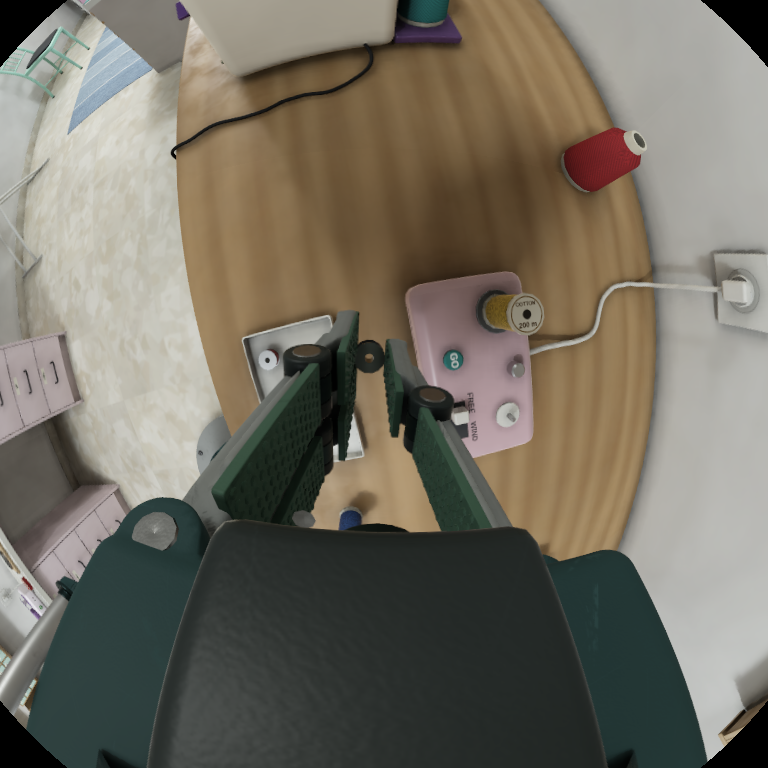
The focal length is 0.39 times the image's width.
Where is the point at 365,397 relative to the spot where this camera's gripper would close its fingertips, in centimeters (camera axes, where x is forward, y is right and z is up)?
(14.9, -1.2, -2.2)

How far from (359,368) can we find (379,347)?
0.019 meters

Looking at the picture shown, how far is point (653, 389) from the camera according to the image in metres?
0.341

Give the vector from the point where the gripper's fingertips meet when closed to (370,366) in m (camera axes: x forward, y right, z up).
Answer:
(0.019, -0.001, 0.004)

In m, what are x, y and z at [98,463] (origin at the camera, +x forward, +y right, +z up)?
(1.193, -1.741, -0.485)

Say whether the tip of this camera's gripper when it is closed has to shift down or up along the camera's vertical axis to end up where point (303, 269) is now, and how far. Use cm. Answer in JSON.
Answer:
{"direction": "up", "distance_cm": 11.1}

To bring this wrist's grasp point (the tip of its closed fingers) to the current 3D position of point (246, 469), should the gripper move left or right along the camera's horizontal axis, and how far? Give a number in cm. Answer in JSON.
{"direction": "left", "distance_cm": 2.3}

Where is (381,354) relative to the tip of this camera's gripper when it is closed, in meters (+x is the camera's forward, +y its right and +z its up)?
(0.017, 0.006, 0.012)

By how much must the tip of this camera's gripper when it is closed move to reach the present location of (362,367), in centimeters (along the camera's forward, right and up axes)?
(1.8, -0.6, 0.3)

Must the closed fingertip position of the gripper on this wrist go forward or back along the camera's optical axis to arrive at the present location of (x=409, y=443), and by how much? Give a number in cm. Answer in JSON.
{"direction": "back", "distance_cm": 4.4}

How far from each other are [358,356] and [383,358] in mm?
16

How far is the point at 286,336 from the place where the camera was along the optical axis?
302 mm

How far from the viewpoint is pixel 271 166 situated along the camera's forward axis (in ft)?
0.829

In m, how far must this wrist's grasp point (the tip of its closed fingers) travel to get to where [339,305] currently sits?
0.148

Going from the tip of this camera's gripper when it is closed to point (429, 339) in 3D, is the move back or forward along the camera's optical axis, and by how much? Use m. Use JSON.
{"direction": "forward", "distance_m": 0.081}

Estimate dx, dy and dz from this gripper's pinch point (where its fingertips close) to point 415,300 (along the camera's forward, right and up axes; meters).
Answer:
(0.074, 0.035, 0.064)

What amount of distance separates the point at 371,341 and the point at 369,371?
0.82 inches

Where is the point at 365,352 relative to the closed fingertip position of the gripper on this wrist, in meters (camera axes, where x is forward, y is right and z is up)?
(0.016, -0.004, 0.013)

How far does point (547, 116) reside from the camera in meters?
0.236

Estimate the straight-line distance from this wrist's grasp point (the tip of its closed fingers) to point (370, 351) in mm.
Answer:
21
